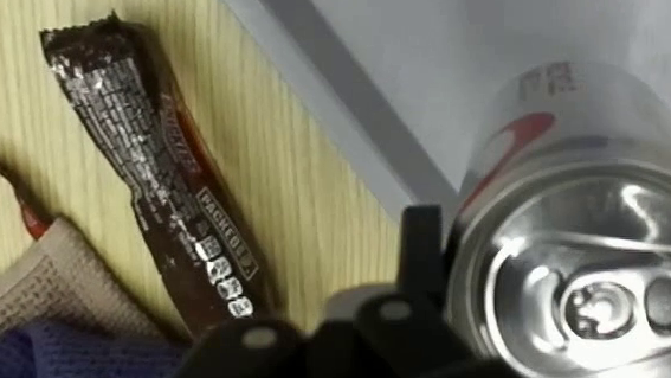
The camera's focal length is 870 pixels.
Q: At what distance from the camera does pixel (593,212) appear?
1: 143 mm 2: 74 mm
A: 1: 143 mm
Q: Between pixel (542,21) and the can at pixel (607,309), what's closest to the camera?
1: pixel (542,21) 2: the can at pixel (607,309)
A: 2: the can at pixel (607,309)
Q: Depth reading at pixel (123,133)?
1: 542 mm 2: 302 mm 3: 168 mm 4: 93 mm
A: 2: 302 mm
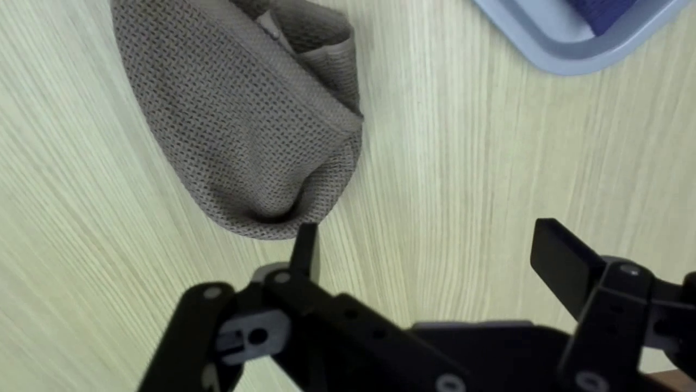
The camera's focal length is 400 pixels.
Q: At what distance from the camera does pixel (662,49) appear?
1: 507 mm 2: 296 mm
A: 2: 296 mm
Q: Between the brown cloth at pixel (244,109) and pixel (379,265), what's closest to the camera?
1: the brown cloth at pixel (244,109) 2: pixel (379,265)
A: 1: the brown cloth at pixel (244,109)
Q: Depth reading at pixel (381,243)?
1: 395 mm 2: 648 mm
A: 1: 395 mm
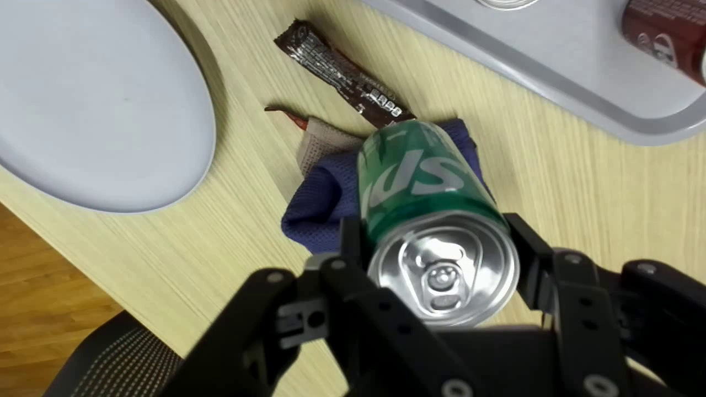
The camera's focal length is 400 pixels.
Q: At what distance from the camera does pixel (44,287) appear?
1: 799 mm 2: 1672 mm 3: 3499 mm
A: 2: 1672 mm
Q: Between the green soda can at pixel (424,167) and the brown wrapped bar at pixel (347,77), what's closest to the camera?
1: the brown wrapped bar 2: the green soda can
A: 2: the green soda can
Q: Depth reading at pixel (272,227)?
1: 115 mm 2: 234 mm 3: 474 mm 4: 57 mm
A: 3: 474 mm
